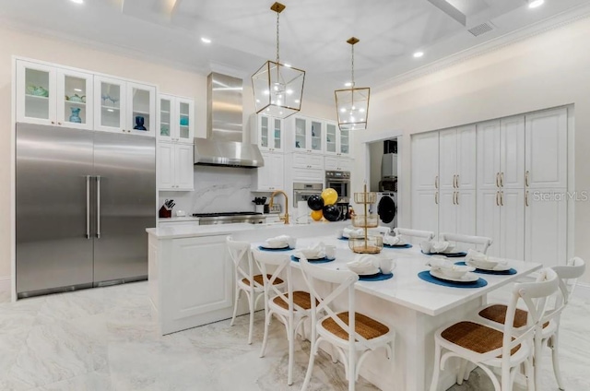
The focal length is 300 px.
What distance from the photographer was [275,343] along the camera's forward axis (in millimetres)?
2359

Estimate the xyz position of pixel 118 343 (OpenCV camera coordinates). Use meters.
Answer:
(-1.39, 1.16, 2.37)

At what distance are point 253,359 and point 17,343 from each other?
6.25 feet

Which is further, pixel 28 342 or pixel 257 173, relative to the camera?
pixel 257 173

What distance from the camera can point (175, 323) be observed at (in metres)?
2.56

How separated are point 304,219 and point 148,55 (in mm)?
3415

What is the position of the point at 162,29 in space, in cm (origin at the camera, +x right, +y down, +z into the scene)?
(-165, -208, 375)

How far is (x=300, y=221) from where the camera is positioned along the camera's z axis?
346 centimetres

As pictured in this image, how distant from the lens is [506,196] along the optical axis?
4102 millimetres

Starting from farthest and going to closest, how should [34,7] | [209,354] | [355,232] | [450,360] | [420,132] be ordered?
[420,132]
[34,7]
[355,232]
[209,354]
[450,360]

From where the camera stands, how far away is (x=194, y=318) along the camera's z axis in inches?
104

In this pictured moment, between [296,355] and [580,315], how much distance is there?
2875 mm

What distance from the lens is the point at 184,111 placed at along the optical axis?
4684 millimetres

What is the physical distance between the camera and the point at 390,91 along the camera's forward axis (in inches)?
223

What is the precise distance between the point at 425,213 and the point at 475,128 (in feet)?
4.97

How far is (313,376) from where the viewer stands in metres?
1.94

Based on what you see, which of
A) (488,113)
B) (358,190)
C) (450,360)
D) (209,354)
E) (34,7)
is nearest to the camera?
(450,360)

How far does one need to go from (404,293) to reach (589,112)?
3649 mm

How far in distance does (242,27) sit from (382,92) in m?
3.22

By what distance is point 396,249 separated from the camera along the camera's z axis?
2486 mm

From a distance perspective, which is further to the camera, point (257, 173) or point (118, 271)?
point (257, 173)

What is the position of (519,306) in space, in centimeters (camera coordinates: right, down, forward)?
(229, 113, 306)

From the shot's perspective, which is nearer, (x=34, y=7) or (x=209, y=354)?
(x=209, y=354)
